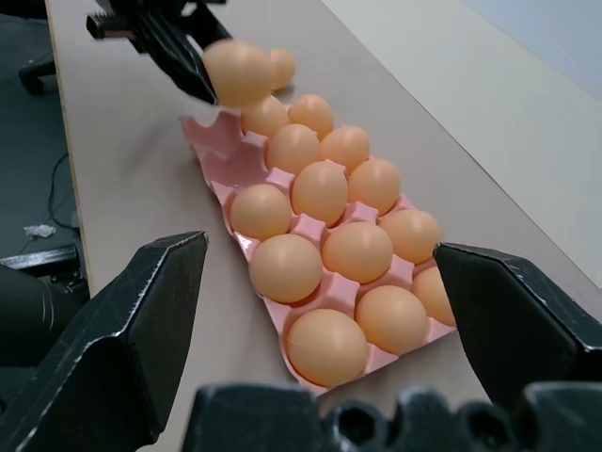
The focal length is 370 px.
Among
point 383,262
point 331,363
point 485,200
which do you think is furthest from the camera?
point 485,200

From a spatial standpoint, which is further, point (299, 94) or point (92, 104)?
point (299, 94)

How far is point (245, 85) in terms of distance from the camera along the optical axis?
255 millimetres

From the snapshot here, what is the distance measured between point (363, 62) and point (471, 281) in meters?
0.467

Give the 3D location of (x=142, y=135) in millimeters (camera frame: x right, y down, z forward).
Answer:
(-129, -74, 312)

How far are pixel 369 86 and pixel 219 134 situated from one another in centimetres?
23.1

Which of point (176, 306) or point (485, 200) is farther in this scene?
point (485, 200)

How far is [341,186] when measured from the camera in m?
0.255

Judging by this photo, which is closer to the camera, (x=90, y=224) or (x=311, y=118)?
(x=90, y=224)

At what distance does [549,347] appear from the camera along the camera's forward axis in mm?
62

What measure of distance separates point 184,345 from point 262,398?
42 millimetres

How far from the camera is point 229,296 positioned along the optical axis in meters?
0.238

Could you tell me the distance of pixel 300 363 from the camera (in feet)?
0.629

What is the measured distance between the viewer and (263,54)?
0.866ft

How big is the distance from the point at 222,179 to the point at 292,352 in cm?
14.1

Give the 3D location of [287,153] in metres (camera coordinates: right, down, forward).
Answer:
(-0.007, -0.052, 0.273)

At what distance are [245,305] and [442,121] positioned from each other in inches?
13.16

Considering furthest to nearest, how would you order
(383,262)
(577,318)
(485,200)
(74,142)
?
1. (485,200)
2. (74,142)
3. (383,262)
4. (577,318)

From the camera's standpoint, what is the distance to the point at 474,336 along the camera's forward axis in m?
0.084

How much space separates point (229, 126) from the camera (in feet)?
1.003

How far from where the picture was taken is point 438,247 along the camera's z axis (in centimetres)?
10.1

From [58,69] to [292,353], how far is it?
1.131ft

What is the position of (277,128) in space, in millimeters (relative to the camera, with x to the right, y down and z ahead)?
(-15, -76, 299)
